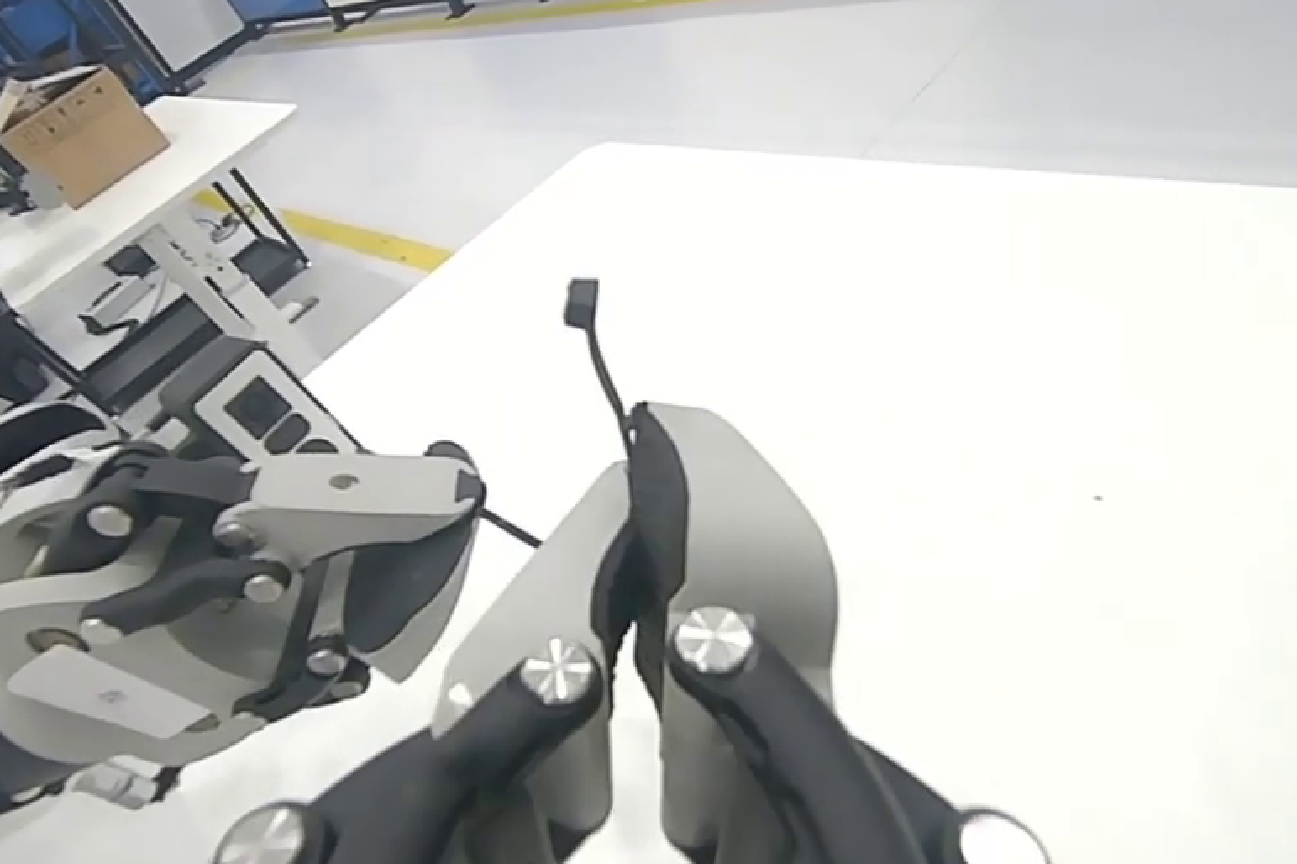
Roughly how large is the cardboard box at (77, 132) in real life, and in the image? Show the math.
Actual size ≈ 25.4 cm
Endpoints: (36, 78), (115, 183)
Size in the image = √((115 - 36)² + (183 - 78)²) = 131 px
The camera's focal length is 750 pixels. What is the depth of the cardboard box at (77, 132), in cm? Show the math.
Distance from the camera = focal length × actual size / size in the image = 750 × 25.4 / 131 = 145.4 cm
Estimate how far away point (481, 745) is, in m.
0.08
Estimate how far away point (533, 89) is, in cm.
265.5
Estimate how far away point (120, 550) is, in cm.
17.2
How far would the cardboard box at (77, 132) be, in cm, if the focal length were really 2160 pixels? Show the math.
Distance from the camera = focal length × actual size / size in the image = 2160 × 25.4 / 131 = 418.8 cm
